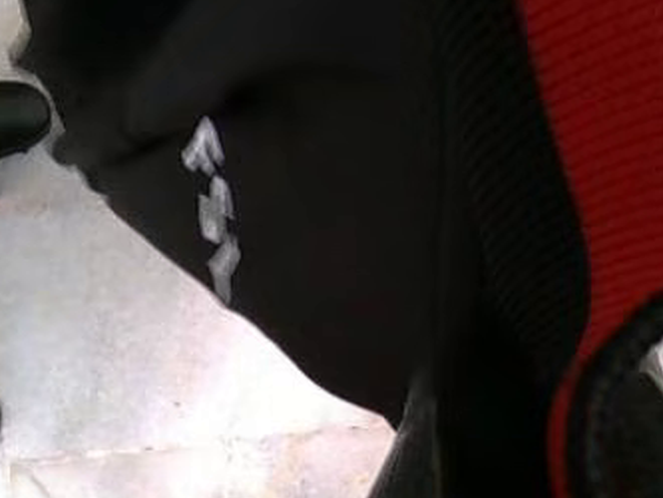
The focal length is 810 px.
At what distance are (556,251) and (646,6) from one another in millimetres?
18

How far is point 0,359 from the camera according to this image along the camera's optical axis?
763mm

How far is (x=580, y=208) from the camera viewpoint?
0.194 ft

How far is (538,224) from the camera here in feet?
0.202

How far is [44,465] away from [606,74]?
0.793 meters

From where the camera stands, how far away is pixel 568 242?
60mm

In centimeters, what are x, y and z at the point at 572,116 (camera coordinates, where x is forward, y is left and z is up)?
(5.9, -1.8, 1.0)

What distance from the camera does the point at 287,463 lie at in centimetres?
82.1

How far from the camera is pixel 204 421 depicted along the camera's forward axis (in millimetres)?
805

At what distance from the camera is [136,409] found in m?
0.788

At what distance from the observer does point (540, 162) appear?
6.1 centimetres

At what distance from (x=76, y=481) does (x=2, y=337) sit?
0.150 m

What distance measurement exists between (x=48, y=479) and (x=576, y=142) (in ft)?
2.598

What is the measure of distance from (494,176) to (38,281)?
2.533ft

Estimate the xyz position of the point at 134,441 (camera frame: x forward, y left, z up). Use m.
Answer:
(0.784, 0.189, -0.186)

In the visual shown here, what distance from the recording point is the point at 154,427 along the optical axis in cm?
79.2

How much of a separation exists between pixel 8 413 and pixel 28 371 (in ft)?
0.137

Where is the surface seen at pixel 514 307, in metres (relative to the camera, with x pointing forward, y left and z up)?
(0.064, -0.015, -0.005)
